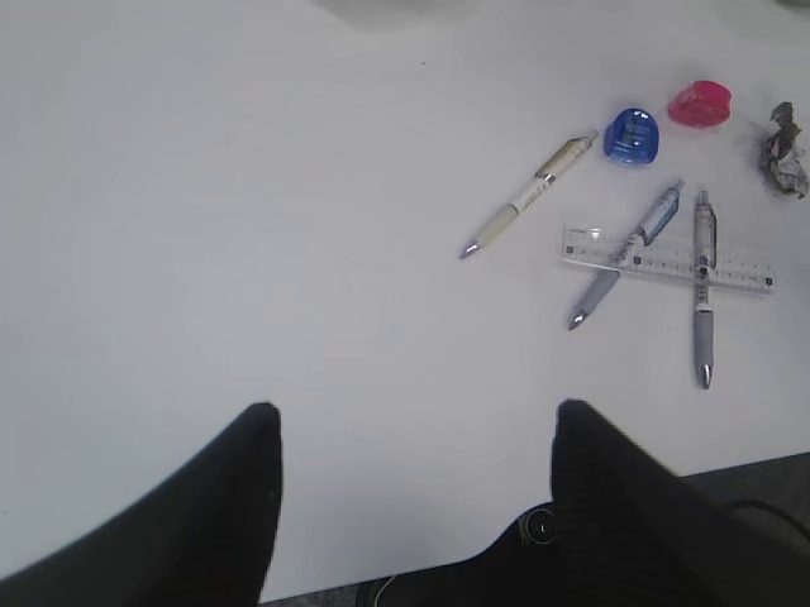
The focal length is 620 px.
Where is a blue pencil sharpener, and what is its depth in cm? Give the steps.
Pixel: (630, 135)
Edge pixels: (604, 136), (658, 136)
Size in the image = 658 - 604 = 54 px
Actual size ≈ 3.9 cm
Depth = focal length * actual size / size in the image = 620 * 3.9 / 54 = 44.8 cm
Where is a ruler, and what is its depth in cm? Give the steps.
Pixel: (586, 245)
Edge pixels: (563, 243), (775, 277)
Size in the image = sqrt((775 - 563)^2 + (277 - 243)^2) = 215 px
Actual size ≈ 16.0 cm
Depth = focal length * actual size / size in the image = 620 * 16.0 / 215 = 46.1 cm
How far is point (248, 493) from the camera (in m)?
0.098
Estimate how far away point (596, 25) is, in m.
0.509
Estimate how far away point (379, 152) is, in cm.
46.1
